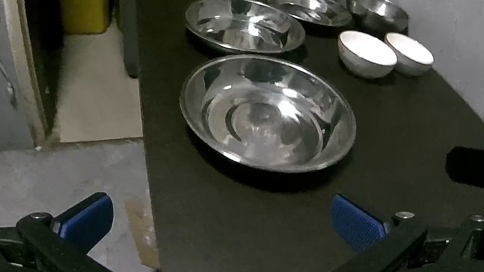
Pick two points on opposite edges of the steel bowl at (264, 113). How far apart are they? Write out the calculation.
Actual span: about 16.5 cm
Edges: (180, 97), (355, 129)
Apparent span = sqrt((355 - 180)^2 + (129 - 97)^2) = 178 px
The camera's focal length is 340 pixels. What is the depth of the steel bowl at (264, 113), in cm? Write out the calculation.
Depth = focal length * actual span / apparent span = 340 * 16.5 / 178 = 31.5 cm
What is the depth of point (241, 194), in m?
0.265
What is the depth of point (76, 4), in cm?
168.7
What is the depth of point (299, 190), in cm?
27.5
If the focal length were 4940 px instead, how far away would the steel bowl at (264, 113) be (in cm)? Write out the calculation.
Depth = focal length * actual span / apparent span = 4940 * 16.5 / 178 = 457.9 cm
